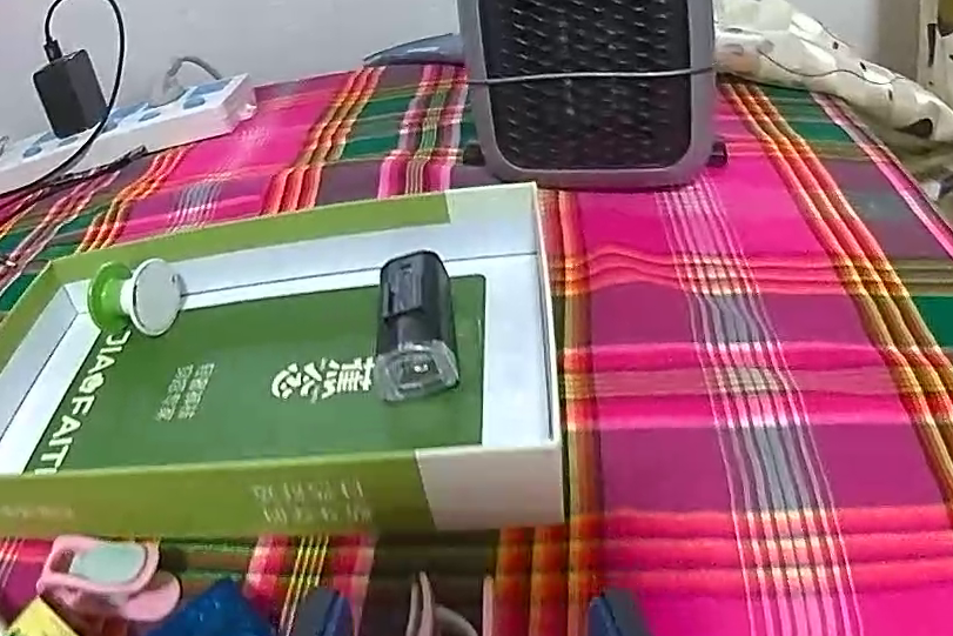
bigger irl out of the shallow green box at (234, 503) and the black block at (418, 327): the shallow green box
Taking the shallow green box at (234, 503) as reference, the black block at (418, 327) appears on the right side in the photo.
Looking at the image, the grey heater is positioned relative to the black block at (418, 327) in this vertical direction: up.
To place the grey heater at the shallow green box at (234, 503), the robot would have to move it horizontally to the left in the image.
Since the green-and-white spool won't move, the black block at (418, 327) must go to the left in the image to meet it.
The shallow green box at (234, 503) is the target; the vertical direction the grey heater needs to travel in the image is down.
